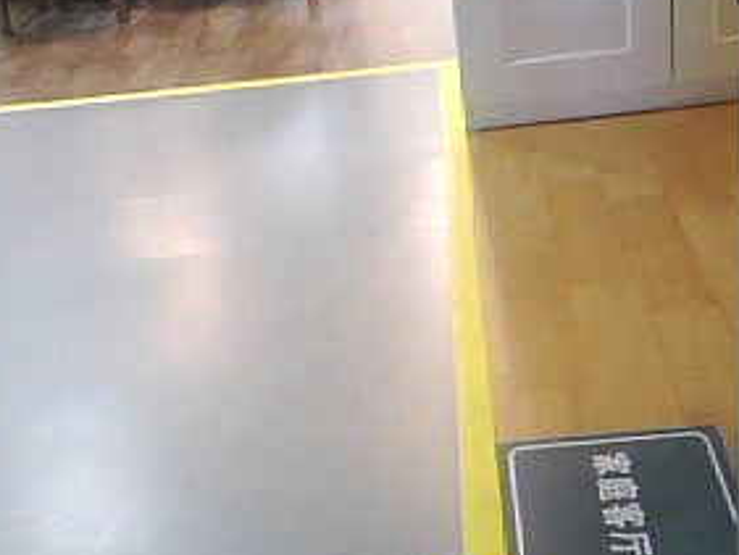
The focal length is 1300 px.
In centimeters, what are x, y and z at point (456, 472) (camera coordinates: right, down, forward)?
(11.9, 27.0, 176.8)

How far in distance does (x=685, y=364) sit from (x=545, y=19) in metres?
1.47

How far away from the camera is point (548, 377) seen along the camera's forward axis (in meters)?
2.02

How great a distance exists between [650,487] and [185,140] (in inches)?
76.95

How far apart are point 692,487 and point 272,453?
1.968 ft

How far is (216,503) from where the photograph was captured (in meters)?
1.76

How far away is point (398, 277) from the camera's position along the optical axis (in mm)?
2375

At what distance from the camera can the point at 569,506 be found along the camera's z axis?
1.64m

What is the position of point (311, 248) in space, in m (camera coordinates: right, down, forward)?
(-0.115, -0.056, 2.560)

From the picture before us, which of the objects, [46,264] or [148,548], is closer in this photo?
[148,548]

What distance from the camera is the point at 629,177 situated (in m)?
2.75

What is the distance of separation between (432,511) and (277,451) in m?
0.30

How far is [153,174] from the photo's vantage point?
3106 millimetres

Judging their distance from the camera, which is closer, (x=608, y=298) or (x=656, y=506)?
(x=656, y=506)

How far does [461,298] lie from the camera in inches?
87.08

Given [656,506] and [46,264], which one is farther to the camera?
[46,264]

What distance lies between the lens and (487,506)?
65.53 inches

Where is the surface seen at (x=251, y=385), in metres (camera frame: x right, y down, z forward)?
(-0.189, 0.173, 2.058)

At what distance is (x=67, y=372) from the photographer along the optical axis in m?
2.19

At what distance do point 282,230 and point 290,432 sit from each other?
2.746ft

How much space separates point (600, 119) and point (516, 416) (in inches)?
52.94
